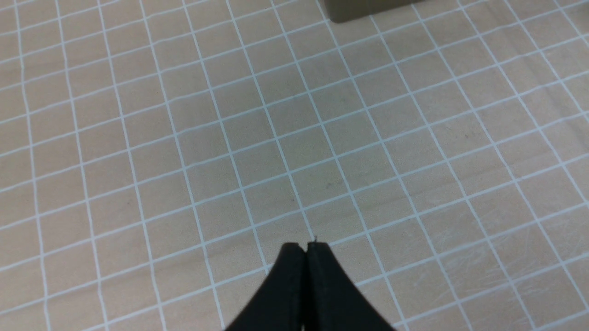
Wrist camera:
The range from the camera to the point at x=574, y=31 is 433 mm.
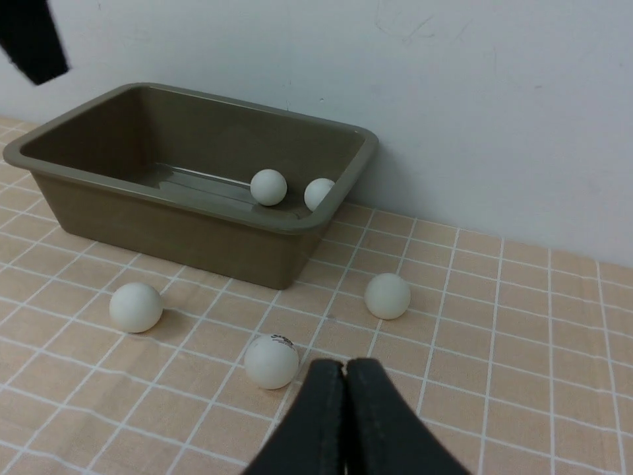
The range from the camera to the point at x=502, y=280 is 591 mm.
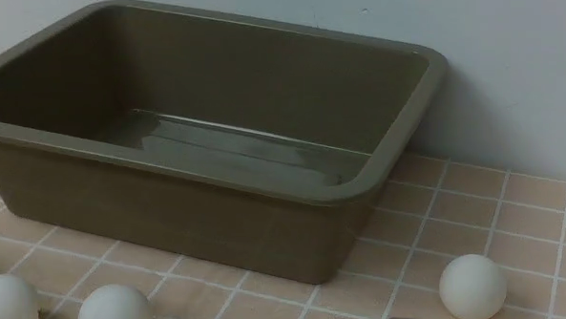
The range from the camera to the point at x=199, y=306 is 541 mm.
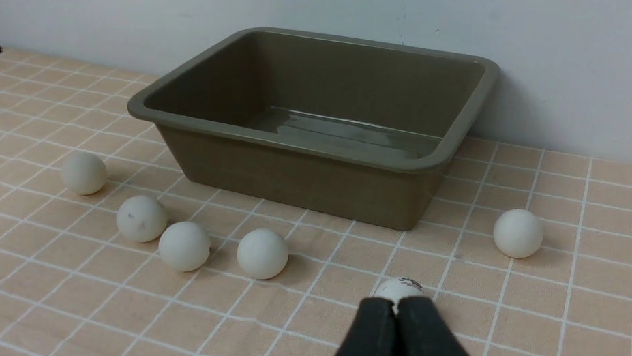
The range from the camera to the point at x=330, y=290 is 489 mm.
